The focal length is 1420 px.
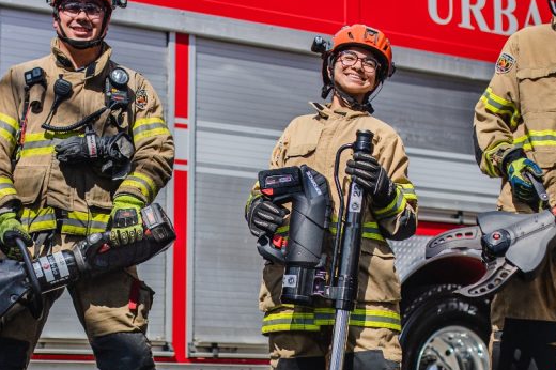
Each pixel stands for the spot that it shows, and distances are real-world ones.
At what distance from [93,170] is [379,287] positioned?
1.15m

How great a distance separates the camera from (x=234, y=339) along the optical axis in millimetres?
7574

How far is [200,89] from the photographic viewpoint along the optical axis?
7.58 m

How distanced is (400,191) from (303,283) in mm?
537

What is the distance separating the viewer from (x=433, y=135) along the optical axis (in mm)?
8495

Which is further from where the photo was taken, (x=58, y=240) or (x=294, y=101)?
(x=294, y=101)

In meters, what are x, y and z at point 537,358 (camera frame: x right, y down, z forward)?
(0.98, 0.66, 5.42)

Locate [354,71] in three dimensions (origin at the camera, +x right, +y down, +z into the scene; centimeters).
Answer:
(29, -44, 545)

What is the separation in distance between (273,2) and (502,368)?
3062mm

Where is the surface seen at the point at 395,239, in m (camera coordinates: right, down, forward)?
(0.44, 0.20, 5.32)

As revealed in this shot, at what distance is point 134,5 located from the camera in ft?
24.0

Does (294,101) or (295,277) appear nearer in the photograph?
(295,277)

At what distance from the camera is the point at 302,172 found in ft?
17.0

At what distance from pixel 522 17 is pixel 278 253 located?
4293mm

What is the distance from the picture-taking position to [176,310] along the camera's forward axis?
7373mm

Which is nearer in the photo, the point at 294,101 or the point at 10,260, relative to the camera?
the point at 10,260

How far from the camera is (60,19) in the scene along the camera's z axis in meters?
5.48

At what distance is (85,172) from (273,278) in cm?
81

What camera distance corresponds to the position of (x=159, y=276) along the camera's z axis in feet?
24.0

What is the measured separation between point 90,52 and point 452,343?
364cm

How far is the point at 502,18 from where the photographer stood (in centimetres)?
889
